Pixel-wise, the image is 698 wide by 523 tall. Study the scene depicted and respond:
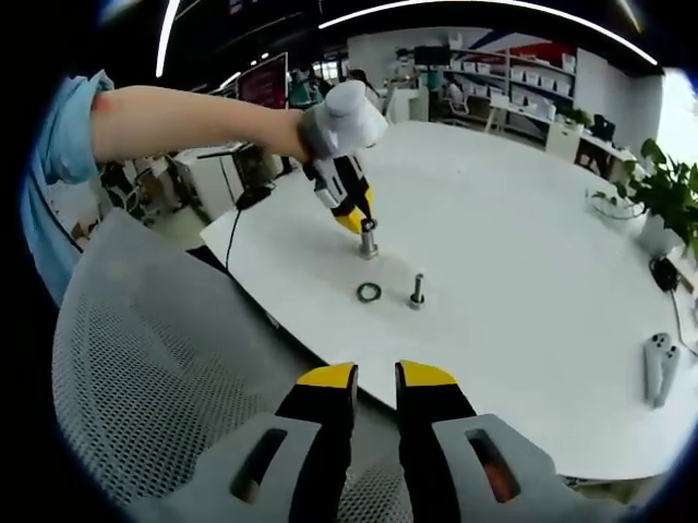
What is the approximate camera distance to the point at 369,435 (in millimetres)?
196

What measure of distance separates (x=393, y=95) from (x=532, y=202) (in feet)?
12.151

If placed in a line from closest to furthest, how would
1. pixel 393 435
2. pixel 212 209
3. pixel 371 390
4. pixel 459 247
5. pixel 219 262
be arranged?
pixel 393 435, pixel 371 390, pixel 459 247, pixel 219 262, pixel 212 209

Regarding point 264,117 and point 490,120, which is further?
point 490,120

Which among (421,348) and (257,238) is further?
(257,238)

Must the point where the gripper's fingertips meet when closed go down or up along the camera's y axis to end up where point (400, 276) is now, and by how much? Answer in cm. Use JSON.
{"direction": "up", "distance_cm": 3.4}

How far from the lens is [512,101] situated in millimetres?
2066

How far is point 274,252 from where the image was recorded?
43.0 centimetres

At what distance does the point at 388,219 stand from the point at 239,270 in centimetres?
31.6

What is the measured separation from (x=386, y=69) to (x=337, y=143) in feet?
16.194

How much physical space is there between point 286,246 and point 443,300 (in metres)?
0.306

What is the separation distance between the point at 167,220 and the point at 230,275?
12.433ft

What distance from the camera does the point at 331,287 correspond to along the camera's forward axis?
0.352 meters

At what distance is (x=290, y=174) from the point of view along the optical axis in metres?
0.706

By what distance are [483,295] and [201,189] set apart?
2528mm

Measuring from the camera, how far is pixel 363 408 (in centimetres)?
22.1

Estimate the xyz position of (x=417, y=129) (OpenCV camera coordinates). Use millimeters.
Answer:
(258, -650, 974)

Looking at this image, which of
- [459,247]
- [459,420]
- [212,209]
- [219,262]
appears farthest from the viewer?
[212,209]

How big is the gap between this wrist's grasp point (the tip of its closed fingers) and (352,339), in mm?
166

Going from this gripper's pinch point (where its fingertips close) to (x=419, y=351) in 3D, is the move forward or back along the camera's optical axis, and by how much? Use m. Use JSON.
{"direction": "forward", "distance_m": 0.134}

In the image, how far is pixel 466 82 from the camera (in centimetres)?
315.8

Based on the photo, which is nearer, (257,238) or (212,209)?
(257,238)

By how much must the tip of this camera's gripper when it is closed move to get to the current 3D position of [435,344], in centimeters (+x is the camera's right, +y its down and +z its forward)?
(7.7, 4.7, 13.7)

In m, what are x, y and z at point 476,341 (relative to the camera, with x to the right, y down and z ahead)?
(0.142, 0.101, 0.258)

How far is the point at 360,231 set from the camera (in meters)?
0.332

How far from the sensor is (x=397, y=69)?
3295 millimetres

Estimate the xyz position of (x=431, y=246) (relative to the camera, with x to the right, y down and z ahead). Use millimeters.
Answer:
(116, -27, 388)
